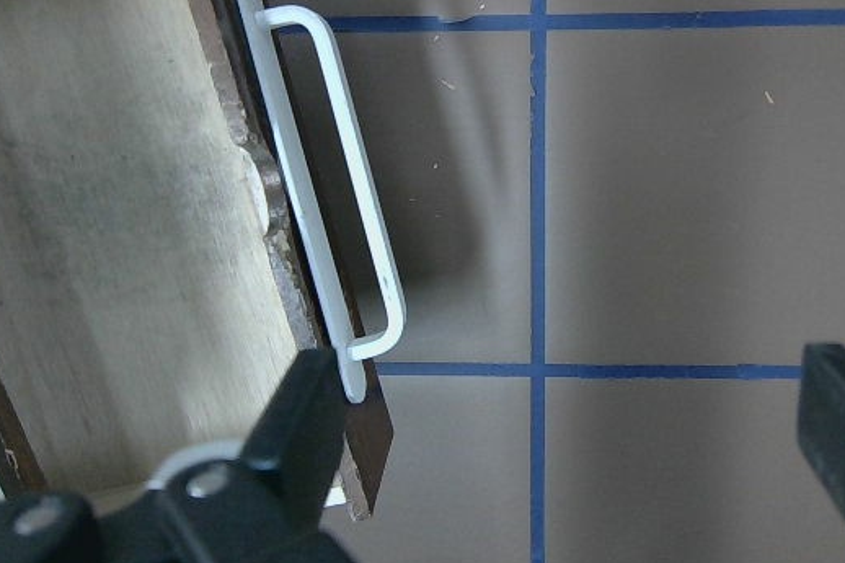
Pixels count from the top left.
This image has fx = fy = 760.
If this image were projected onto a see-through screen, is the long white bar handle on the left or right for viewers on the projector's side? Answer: Left
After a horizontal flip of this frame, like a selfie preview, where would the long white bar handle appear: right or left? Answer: Right
